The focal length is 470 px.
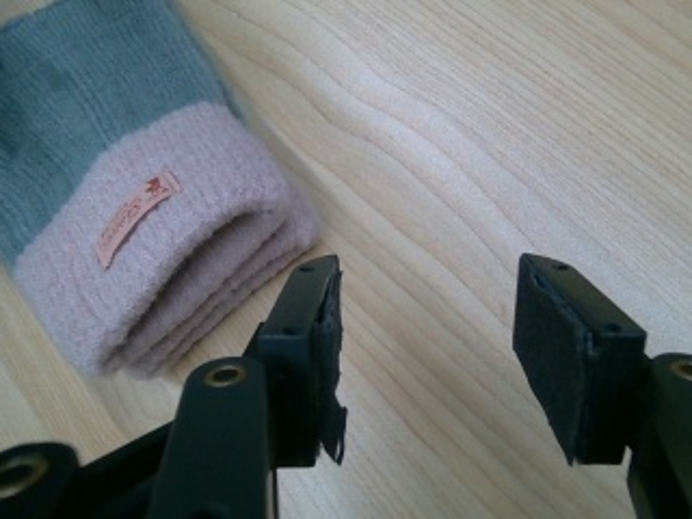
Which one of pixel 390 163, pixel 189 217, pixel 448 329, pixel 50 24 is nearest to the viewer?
pixel 189 217

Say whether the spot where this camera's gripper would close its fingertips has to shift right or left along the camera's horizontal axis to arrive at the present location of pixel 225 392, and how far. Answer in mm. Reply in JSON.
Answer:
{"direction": "left", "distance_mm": 35}

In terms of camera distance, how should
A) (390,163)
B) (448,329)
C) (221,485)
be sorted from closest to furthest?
(221,485), (448,329), (390,163)

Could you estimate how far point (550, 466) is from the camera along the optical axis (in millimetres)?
135

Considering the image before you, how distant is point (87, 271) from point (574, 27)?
192 millimetres

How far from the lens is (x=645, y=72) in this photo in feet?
0.543

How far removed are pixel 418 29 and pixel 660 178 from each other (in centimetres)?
10.9

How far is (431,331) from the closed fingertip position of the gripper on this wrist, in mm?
45

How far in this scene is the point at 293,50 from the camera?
19.5 cm

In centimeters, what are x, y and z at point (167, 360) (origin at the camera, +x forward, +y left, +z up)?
(15.9, 5.8, -3.3)

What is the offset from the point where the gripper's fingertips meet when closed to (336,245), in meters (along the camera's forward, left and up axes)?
(0.056, 0.022, 0.011)

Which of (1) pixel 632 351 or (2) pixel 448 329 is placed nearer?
(1) pixel 632 351

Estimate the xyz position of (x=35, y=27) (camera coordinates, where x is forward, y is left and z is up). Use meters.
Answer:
(0.199, 0.123, 0.093)

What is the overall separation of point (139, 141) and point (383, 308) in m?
0.092

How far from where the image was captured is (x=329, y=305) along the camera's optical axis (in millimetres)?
89

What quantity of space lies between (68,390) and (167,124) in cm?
9.6

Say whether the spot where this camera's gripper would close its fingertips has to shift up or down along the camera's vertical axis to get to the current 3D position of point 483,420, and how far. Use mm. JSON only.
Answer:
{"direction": "down", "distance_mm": 43}

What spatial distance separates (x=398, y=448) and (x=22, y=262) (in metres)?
0.130

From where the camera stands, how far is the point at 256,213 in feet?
0.458

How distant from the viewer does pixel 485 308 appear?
151 millimetres

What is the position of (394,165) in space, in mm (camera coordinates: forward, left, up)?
(172, -18, 35)

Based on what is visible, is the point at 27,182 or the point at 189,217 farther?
the point at 27,182

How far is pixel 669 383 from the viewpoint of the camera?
0.061 m

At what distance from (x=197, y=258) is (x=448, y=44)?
12.6cm

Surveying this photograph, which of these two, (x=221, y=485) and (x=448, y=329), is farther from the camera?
(x=448, y=329)

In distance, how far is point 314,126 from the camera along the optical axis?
7.18 inches

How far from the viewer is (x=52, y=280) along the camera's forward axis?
0.474ft
